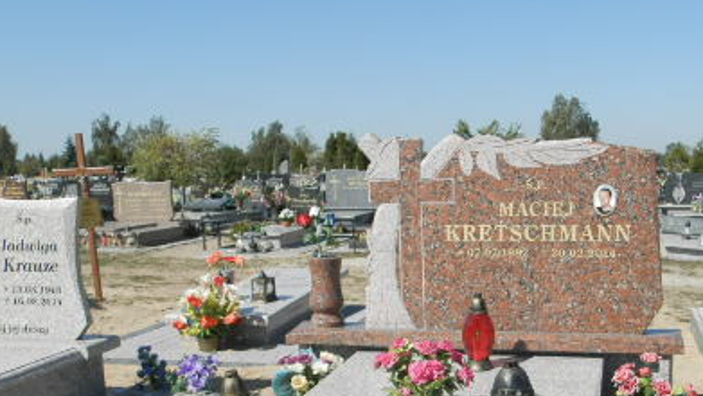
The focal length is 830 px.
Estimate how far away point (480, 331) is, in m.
3.516
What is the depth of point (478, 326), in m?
3.516
